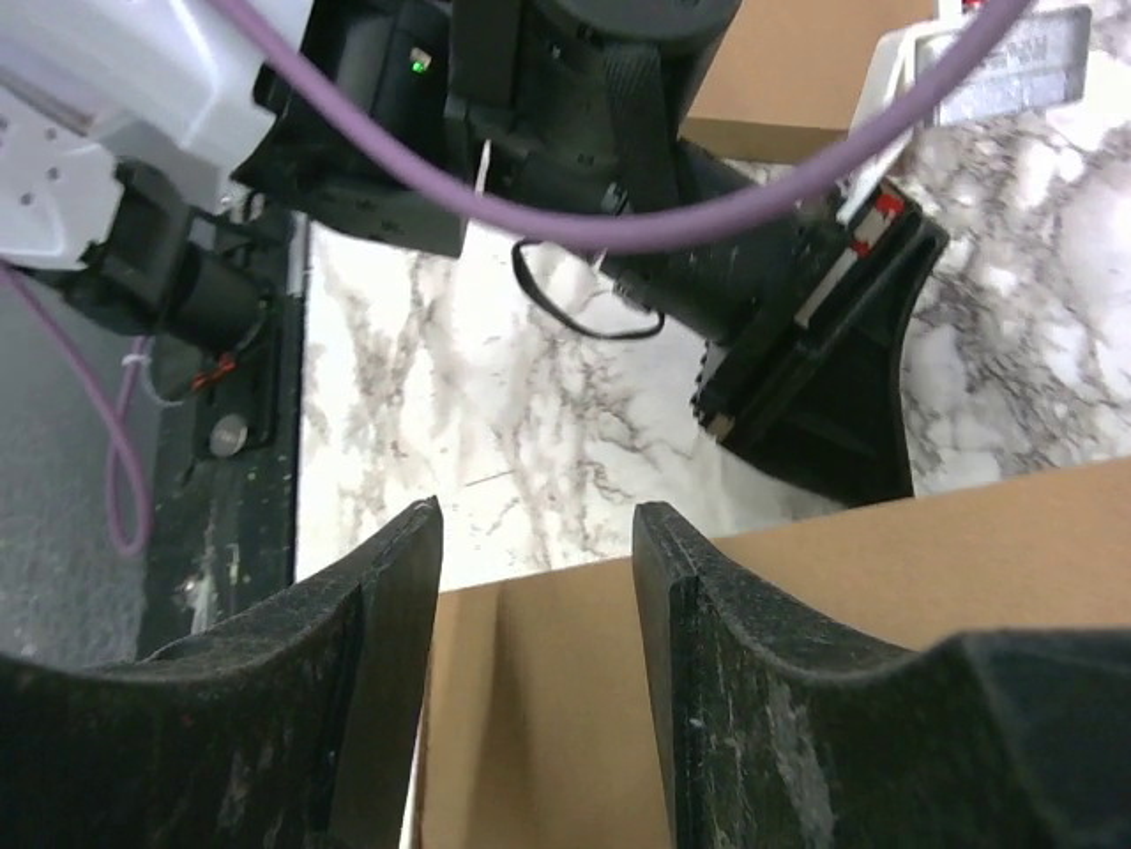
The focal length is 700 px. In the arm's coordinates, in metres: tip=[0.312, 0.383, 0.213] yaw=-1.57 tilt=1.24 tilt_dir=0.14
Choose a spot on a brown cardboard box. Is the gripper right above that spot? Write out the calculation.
Brown cardboard box: pixel (780, 92)
Where the gripper would land: (707, 593)
Error right in the picture ≈ 0.062 m
Error up in the picture ≈ 0.235 m
Picture right, in the arm's axes = (cos(yaw), sin(yaw)) = (cos(-1.57), sin(-1.57)) = (0.001, -1.000)
Picture up, in the arm's axes = (-sin(yaw), cos(yaw)) = (1.000, 0.001)
Move = error right × picture right + error up × picture up = 0.062 × (0.001, -1.000) + 0.235 × (1.000, 0.001) = (0.235, -0.062) m
New position = tip + move = (0.312, 0.383) + (0.235, -0.062) = (0.547, 0.321) m
Length of the move = √(0.235² + (-0.062)²) = 0.243 m
Lined up (within 0.02 m)? 0.243 ≥ 0.02, so no
